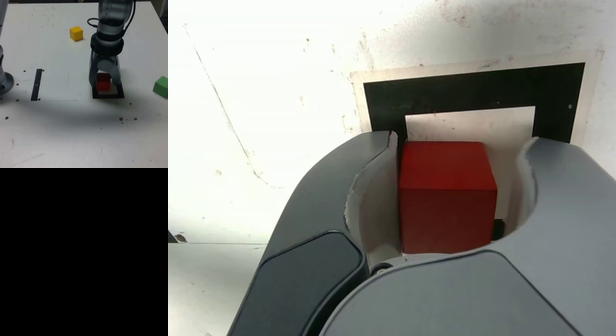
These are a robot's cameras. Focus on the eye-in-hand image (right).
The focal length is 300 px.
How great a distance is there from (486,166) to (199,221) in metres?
0.20

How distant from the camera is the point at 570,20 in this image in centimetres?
11.9

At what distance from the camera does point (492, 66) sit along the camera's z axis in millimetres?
132

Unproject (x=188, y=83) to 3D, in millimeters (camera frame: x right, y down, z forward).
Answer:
(-106, -44, 156)

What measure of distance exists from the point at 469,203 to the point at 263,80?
11.5cm

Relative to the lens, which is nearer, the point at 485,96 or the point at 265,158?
the point at 485,96

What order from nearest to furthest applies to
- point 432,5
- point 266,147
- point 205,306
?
point 432,5, point 266,147, point 205,306

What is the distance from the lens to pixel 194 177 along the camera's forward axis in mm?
192

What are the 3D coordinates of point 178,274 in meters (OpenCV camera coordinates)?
(-0.181, 0.090, 0.257)

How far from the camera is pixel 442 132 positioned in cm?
15.3

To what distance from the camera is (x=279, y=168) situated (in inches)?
7.06

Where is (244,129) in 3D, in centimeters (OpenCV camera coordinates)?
(-8.2, -2.2, 16.7)

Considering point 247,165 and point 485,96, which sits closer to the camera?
point 485,96

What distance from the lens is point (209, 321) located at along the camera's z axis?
0.975ft

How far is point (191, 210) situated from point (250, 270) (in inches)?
2.59

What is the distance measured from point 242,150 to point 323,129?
5.4 centimetres

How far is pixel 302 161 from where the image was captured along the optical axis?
0.572 ft

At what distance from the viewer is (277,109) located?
0.16 meters

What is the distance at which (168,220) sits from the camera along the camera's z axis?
8.65 inches

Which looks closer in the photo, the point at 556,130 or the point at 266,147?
the point at 556,130

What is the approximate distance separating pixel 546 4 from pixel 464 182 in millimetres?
77

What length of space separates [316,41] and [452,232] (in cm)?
10.4

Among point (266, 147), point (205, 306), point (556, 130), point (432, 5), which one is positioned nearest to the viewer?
point (432, 5)
